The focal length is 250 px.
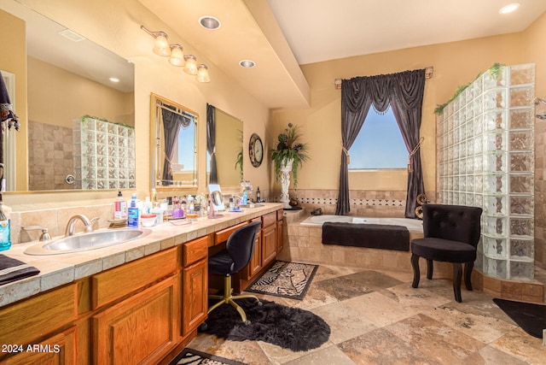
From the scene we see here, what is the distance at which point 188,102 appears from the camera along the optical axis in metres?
2.53

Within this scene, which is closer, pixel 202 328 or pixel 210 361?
pixel 210 361

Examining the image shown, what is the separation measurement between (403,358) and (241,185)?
8.39 feet

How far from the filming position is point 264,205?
3.41m

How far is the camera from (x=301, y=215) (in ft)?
14.4

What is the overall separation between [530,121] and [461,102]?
79 cm

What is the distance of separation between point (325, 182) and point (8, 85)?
4081 millimetres

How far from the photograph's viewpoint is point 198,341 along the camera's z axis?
1.79 metres

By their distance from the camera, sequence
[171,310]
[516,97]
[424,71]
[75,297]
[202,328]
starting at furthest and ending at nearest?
[424,71], [516,97], [202,328], [171,310], [75,297]

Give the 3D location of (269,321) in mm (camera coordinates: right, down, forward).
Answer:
(-31, 1105, 2012)

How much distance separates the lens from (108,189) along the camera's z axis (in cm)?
172

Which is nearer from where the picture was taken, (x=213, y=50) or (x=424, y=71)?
(x=213, y=50)

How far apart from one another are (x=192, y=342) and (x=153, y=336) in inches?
22.0

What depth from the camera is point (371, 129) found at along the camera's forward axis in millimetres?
4426

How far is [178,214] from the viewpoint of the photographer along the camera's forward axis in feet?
6.78

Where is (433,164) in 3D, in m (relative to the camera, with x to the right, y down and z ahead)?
(2.56, -0.29, 4.04)

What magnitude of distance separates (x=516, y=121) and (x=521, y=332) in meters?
1.79

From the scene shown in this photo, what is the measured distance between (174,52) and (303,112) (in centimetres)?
298

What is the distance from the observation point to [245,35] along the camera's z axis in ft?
7.68

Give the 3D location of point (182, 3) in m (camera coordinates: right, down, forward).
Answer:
(-0.70, -1.37, 1.95)

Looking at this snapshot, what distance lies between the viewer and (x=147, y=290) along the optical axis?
1.27 meters

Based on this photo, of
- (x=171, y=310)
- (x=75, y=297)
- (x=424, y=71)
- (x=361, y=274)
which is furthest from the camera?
(x=424, y=71)

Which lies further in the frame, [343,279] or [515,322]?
[343,279]
